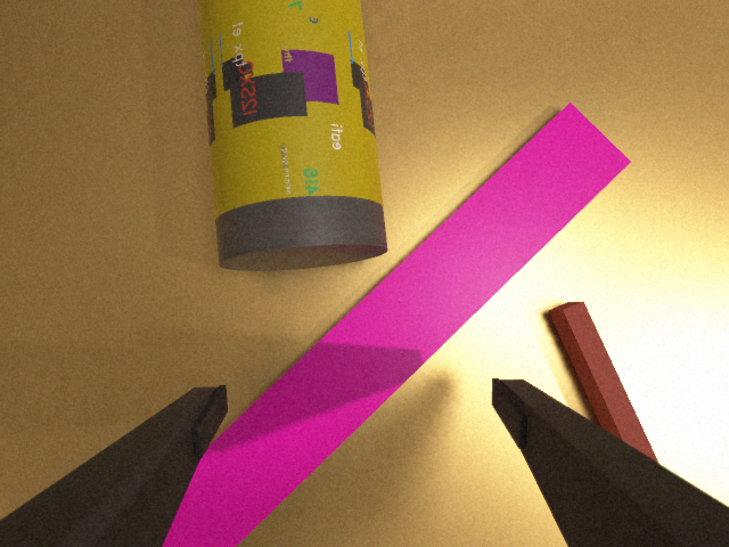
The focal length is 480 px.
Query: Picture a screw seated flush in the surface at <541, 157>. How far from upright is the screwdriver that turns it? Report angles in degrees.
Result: Approx. 0 deg
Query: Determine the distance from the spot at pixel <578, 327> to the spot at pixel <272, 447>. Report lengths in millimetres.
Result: Approx. 126 mm
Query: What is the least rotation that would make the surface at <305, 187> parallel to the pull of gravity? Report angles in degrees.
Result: Approx. 81 deg
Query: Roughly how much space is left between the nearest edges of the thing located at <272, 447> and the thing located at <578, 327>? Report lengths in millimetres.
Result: Approx. 21 mm
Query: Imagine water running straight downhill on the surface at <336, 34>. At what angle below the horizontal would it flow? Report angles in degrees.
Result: Approx. 41 deg
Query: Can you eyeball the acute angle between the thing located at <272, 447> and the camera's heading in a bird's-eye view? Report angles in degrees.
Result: Approx. 45 deg
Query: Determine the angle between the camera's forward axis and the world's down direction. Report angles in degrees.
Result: Approx. 5 deg
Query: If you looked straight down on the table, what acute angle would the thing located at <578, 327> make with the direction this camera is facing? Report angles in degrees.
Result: Approx. 24 deg
